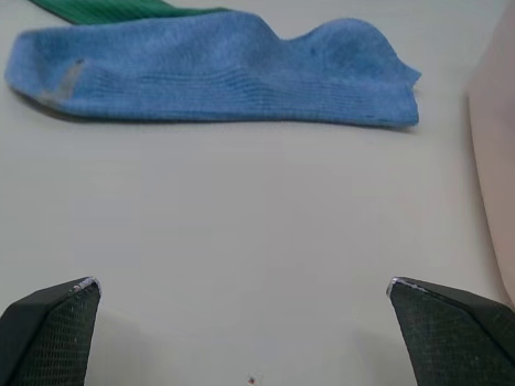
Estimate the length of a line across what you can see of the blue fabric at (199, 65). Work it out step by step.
Physical span ≈ 21.8 cm
Endpoints: (9, 61), (417, 71)
Apparent span = √((417 - 9)² + (71 - 61)²) = 408 px
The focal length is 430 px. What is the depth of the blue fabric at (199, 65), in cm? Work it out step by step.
Depth = focal length × physical span / apparent span = 430 × 21.8 / 408 = 23.0 cm
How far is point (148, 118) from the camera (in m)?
0.189
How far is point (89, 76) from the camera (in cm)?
20.0
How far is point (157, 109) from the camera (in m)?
0.191
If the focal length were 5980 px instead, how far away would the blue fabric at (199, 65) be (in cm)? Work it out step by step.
Depth = focal length × physical span / apparent span = 5980 × 21.8 / 408 = 319.5 cm
